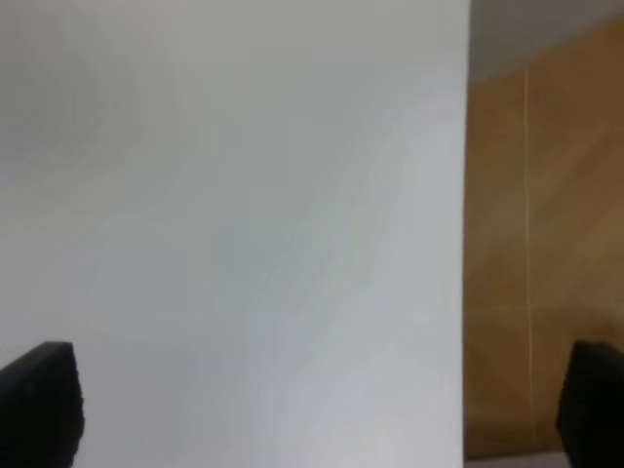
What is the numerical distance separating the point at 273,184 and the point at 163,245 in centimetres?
8.6

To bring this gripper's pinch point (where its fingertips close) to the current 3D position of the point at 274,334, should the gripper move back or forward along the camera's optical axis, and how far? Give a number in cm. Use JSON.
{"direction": "forward", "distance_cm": 29.4}

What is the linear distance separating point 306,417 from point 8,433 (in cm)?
34.0

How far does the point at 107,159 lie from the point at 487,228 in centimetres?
108.7

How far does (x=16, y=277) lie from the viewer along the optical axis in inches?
15.11

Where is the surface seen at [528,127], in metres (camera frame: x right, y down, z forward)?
(0.495, -0.247, 1.378)

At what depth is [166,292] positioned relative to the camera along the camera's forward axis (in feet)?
1.318

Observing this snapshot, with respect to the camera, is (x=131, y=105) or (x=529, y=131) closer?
(x=131, y=105)

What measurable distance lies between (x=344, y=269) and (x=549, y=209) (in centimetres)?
108.6

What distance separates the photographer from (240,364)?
0.409 meters

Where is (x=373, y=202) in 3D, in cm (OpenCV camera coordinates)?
(4.4, -2.4, 43.5)

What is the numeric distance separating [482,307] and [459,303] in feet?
3.064

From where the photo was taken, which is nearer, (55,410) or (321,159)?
(55,410)

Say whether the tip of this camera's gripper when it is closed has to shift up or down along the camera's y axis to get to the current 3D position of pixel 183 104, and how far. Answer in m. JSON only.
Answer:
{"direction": "up", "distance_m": 0.119}

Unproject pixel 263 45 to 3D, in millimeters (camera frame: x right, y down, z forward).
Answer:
(-36, -134, 424)

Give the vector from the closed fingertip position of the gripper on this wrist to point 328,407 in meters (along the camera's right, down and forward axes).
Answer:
(0.007, 0.092, 0.299)

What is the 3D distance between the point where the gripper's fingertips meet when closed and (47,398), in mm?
51

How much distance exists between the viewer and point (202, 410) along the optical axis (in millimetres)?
402

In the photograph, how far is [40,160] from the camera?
0.390 metres

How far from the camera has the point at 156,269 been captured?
0.401 metres

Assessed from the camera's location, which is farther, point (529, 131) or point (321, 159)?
point (529, 131)

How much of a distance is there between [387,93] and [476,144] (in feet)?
3.184

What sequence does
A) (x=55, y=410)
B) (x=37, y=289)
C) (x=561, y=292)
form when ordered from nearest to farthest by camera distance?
(x=55, y=410) → (x=37, y=289) → (x=561, y=292)

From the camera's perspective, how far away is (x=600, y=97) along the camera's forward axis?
141.3cm

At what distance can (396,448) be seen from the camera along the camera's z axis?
0.428 meters

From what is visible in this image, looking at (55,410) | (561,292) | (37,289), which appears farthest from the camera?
(561,292)

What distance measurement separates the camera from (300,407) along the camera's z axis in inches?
16.36
